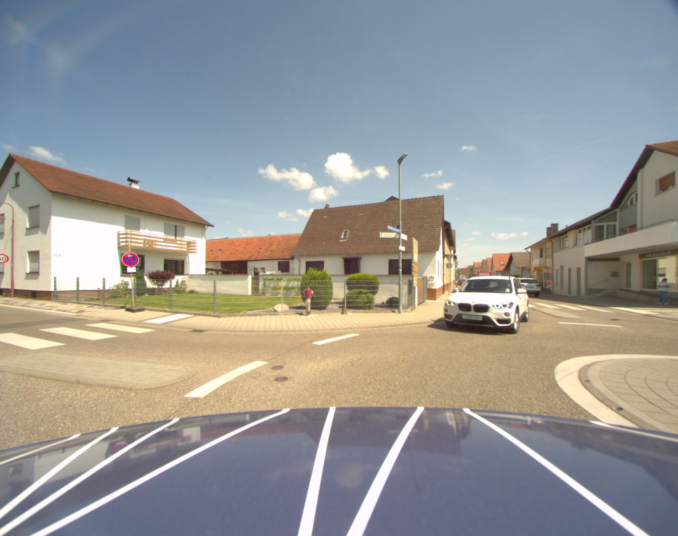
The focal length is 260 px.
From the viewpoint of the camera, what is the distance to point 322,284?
35.9 feet

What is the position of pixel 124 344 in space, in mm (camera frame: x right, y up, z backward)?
(-5468, -1928, -6415)

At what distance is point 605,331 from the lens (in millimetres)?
8018

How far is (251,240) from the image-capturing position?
3080cm

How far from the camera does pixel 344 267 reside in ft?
68.0

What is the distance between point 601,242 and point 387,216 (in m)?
17.1

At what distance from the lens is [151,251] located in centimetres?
1877

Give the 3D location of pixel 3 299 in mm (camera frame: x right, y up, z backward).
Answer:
(-21761, -2038, -16252)

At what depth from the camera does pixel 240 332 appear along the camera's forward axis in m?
7.81

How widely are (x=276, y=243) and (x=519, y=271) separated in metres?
55.6

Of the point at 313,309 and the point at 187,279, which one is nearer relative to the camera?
the point at 313,309

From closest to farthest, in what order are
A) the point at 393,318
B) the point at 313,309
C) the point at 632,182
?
1. the point at 393,318
2. the point at 313,309
3. the point at 632,182

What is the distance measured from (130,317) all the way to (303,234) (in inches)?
768

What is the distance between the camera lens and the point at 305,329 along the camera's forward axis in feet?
26.6

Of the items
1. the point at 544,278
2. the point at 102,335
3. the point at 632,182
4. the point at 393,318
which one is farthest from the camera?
the point at 544,278

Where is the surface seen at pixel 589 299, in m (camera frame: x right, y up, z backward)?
(19.96, -2.50, -21.24)

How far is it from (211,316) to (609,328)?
13746 millimetres

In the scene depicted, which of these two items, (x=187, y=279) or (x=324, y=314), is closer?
(x=324, y=314)

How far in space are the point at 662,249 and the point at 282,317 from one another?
24.9 m

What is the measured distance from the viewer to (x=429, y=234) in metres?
19.1

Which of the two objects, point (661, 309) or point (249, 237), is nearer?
point (661, 309)

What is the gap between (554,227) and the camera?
39.2m

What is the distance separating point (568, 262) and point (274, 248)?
3214 centimetres
